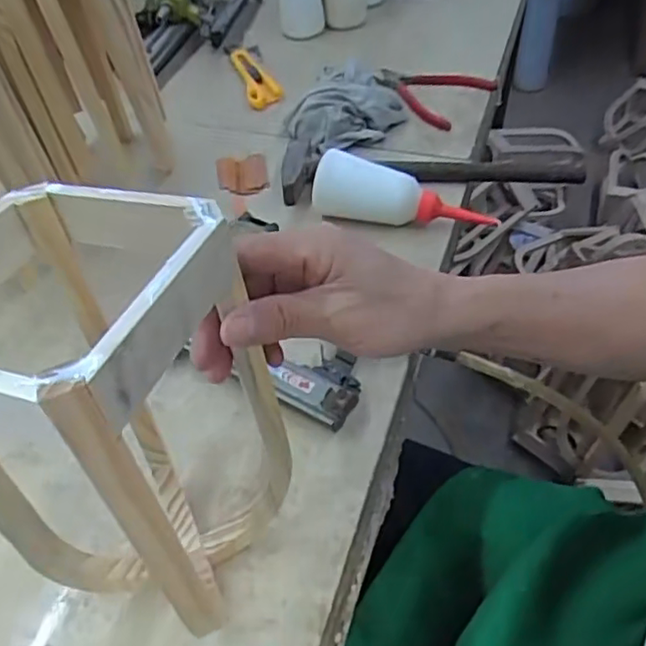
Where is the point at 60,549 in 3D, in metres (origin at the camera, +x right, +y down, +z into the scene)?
(-0.148, 0.128, 0.357)

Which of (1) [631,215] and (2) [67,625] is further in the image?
(1) [631,215]

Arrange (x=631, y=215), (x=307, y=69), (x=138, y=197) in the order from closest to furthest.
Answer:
1. (x=138, y=197)
2. (x=307, y=69)
3. (x=631, y=215)

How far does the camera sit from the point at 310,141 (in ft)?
2.29

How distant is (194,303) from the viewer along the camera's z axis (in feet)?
0.85

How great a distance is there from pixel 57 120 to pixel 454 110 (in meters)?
0.43

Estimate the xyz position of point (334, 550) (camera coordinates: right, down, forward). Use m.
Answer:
(0.008, 0.152, 0.424)

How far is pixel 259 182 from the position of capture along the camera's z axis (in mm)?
690

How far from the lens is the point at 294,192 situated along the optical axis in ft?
2.14

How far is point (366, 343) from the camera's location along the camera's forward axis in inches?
11.86

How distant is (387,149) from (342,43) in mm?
287

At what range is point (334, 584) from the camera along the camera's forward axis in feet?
1.34

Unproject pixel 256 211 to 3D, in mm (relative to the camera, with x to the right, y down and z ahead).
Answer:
(-71, -119, 678)

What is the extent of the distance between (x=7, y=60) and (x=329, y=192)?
0.31m

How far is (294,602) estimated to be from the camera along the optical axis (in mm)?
404

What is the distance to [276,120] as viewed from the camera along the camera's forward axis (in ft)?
2.52

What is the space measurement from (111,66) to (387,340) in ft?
1.62

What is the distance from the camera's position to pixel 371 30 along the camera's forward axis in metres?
0.91

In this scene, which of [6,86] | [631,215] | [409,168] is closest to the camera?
[6,86]

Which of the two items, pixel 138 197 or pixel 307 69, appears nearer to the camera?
pixel 138 197

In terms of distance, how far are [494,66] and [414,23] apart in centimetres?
28.2

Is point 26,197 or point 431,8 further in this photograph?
point 431,8

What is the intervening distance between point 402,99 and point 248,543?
0.55 metres
